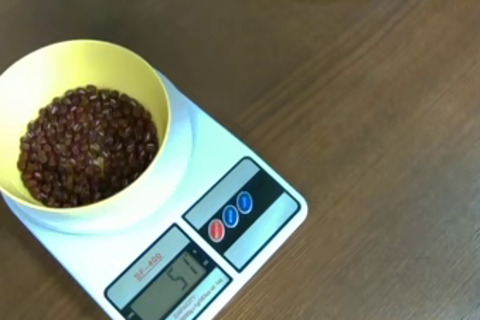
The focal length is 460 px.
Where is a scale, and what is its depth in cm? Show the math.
Pixel: (162, 269)
Edge pixels: (81, 285), (232, 134)
Size in the image = √((232 − 81)² + (285 − 134)²) = 214 px
Physical size ≈ 15.2 cm
Distance from the camera = focal length × physical size ÷ size in the image = 460 × 15.2 ÷ 214 = 32.7 cm
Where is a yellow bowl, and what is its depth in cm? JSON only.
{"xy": [71, 64], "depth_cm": 31.7}
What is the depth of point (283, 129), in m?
0.372
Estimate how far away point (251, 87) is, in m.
0.389
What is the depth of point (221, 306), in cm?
30.5
